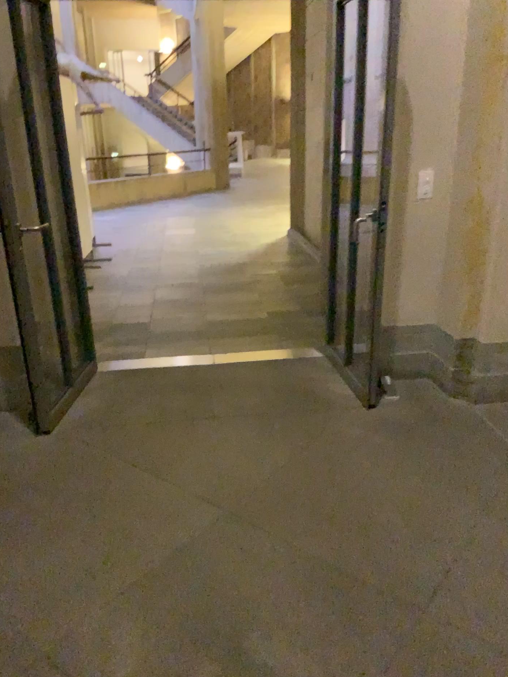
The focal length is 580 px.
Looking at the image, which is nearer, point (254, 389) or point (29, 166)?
point (29, 166)

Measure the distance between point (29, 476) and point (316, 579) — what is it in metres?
1.39

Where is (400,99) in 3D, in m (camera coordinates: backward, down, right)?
(-2.98, -1.24, 0.76)

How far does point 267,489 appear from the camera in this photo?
2484mm

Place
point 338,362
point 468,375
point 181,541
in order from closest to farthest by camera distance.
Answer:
point 181,541
point 468,375
point 338,362

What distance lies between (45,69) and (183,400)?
78.4 inches

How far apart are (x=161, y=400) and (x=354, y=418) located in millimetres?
1085

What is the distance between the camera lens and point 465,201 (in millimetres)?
3008

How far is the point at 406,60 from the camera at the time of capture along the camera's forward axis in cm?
292

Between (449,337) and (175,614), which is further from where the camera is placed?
(449,337)

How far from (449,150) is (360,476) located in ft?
5.84

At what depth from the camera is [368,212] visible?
10.4 ft

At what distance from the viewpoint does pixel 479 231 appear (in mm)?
2983

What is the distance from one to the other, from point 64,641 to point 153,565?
386 millimetres

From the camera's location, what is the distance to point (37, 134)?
9.78 feet

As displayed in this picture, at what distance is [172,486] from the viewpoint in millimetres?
2521

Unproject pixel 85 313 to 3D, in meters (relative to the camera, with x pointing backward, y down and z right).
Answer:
(-4.61, -0.20, -1.34)

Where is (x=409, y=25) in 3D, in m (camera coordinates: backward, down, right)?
(-2.86, -1.56, 0.77)

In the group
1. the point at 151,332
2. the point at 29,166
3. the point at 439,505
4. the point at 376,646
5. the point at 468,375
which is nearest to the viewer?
the point at 376,646

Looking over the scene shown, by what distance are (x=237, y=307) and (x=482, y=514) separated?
2.89 metres

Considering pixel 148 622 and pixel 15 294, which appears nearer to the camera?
pixel 148 622

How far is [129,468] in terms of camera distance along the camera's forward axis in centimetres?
266

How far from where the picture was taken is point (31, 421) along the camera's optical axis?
3.03 meters
